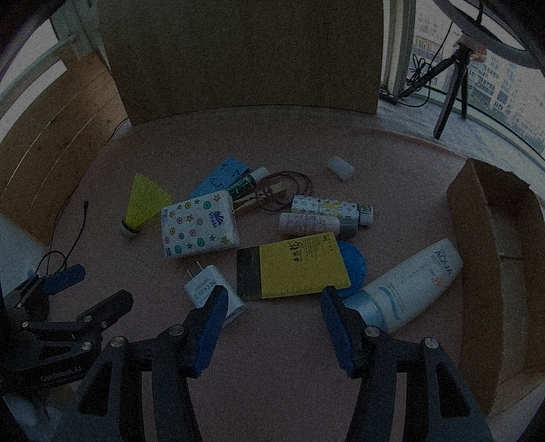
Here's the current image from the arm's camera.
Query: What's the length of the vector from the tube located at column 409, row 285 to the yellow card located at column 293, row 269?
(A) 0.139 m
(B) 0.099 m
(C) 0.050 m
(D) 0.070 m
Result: (B)
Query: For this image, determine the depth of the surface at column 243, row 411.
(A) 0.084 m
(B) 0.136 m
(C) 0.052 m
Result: (B)
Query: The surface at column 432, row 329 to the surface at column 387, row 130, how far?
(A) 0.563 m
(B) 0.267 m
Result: (B)
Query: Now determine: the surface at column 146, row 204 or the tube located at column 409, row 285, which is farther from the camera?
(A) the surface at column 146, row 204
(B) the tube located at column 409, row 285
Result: (A)
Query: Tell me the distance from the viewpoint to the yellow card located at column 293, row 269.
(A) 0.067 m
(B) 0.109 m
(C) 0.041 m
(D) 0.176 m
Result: (D)
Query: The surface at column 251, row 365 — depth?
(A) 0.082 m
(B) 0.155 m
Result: (B)
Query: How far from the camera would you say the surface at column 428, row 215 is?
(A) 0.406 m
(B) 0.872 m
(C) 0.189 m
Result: (C)
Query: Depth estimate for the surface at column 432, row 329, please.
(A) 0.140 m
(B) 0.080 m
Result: (A)
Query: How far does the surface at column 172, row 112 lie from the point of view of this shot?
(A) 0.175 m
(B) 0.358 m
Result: (B)
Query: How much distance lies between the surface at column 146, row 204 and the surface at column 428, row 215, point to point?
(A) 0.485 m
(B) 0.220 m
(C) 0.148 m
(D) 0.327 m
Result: (D)
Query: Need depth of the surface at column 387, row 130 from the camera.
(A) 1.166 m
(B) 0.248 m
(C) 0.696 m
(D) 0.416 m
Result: (B)
